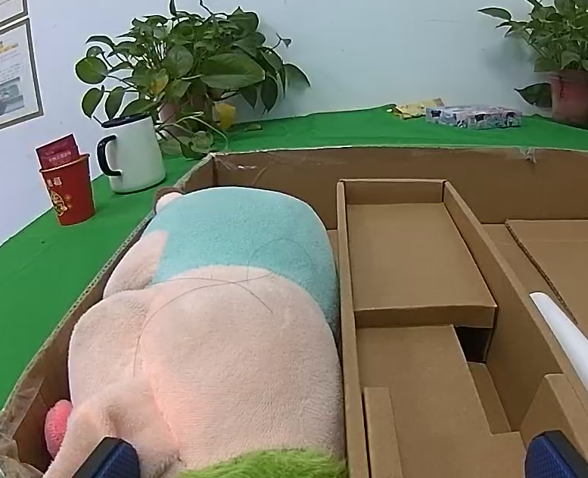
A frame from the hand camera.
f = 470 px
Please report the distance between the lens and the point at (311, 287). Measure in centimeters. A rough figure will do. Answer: 19 centimetres
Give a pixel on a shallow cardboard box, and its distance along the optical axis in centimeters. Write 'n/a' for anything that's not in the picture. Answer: (580, 161), 40 centimetres
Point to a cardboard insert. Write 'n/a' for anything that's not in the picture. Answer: (420, 354)
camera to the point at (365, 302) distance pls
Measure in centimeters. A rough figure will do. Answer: 25 centimetres
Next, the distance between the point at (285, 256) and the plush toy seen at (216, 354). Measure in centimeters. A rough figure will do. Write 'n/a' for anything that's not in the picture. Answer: 7 centimetres
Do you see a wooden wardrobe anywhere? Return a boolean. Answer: false
